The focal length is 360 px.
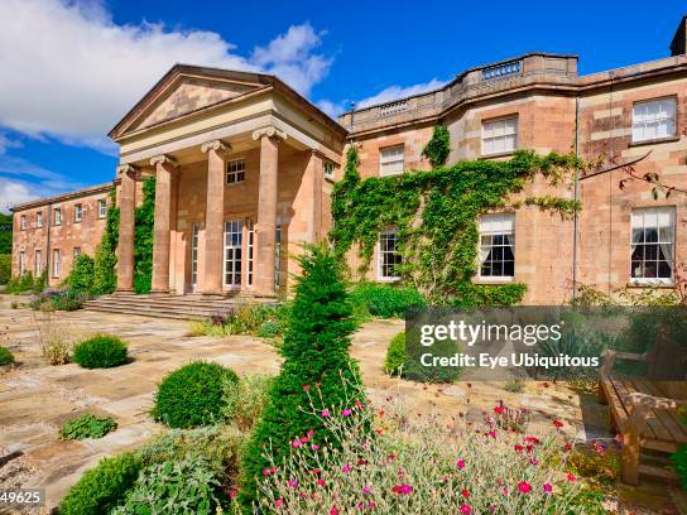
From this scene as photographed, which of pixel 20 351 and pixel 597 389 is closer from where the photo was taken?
pixel 597 389

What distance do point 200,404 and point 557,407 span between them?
4.38 m

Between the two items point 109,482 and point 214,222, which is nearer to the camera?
point 109,482

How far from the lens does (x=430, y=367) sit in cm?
561

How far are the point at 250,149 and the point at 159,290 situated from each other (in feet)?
23.6

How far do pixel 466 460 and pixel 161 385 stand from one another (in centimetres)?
349

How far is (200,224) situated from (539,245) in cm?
1417

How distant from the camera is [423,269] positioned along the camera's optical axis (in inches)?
542

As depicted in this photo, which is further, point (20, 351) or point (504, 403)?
point (20, 351)

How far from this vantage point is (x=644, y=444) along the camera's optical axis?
117 inches

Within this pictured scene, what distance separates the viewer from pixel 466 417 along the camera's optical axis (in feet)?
13.7

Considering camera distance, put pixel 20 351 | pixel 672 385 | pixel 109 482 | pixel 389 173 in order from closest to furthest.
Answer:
pixel 109 482 < pixel 672 385 < pixel 20 351 < pixel 389 173

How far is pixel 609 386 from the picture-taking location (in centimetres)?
418

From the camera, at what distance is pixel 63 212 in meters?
25.1

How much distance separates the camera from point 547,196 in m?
12.1

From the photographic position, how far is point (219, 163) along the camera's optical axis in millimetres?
13573

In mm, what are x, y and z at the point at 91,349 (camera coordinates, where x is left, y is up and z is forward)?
(4319, -1567, 6108)

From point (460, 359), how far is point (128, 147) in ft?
56.6

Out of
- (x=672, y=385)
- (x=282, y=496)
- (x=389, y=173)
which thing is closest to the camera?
(x=282, y=496)

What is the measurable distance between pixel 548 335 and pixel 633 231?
289 inches

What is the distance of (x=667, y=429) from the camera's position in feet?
10.2

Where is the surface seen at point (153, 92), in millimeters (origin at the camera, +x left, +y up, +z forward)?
(8207, 7111, 15434)

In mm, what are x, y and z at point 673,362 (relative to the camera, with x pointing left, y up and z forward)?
(-4142, -1323, 4634)
